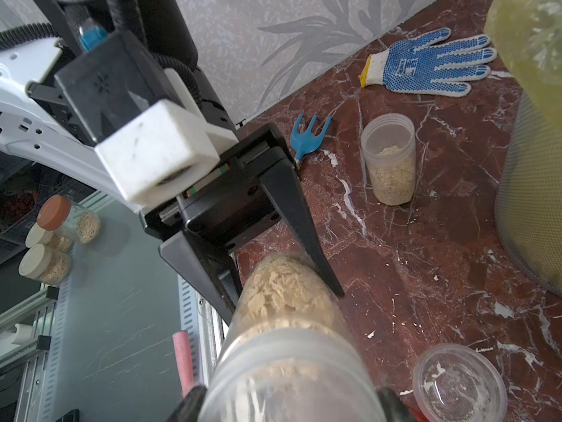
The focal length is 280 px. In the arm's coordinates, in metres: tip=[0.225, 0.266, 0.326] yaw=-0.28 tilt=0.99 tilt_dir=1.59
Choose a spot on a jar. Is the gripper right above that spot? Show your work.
Jar: pixel (387, 136)
Spot straight below the gripper: (288, 398)
Offset right in the image ~ 0.048 m
Offset up in the image ~ 0.278 m
Image right, in the arm's axes = (cos(yaw), sin(yaw)) = (cos(-0.28), sin(-0.28)) = (0.961, -0.276)
Image up, in the arm's axes = (-sin(yaw), cos(yaw)) = (0.276, 0.961)
Move = offset right * image right + offset up * image up = 0.048 * (0.961, -0.276) + 0.278 * (0.276, 0.961) = (0.123, 0.254) m
New position = tip + move = (0.225, 0.266) + (0.123, 0.254) = (0.348, 0.520) m
Distance to move = sqrt(0.123**2 + 0.254**2) = 0.282 m
Lined up (within 0.02 m)? 0.282 >= 0.02, so no
